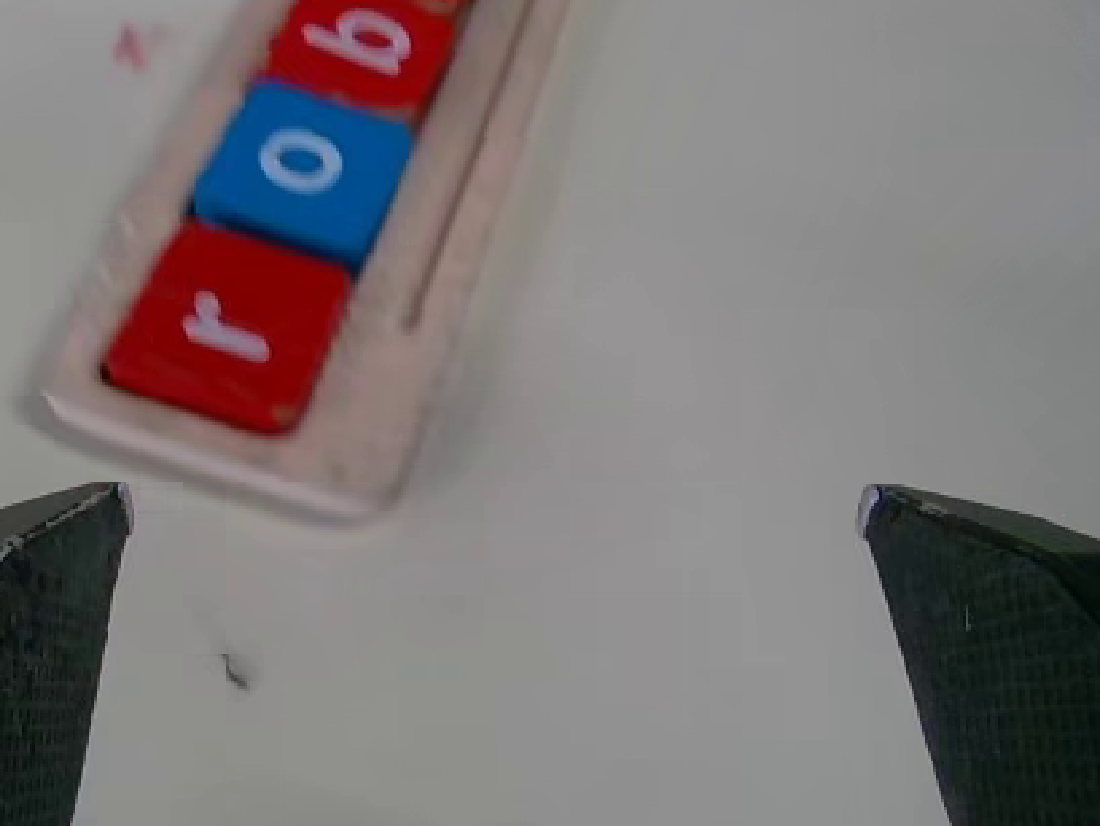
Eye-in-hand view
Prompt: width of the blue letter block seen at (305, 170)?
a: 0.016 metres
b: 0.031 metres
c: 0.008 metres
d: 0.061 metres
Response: b

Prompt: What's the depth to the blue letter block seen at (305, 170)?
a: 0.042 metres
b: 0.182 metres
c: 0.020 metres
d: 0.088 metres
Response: b

